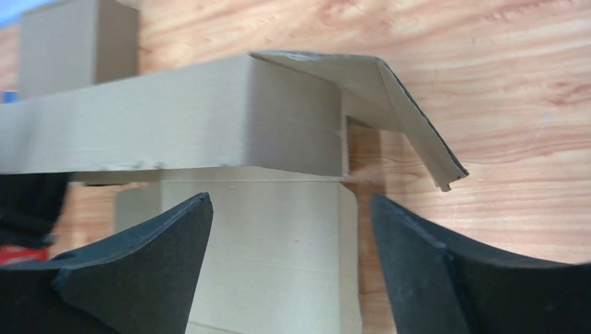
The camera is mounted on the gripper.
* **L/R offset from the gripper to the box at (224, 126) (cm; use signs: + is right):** -3
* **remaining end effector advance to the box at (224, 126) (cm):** 3
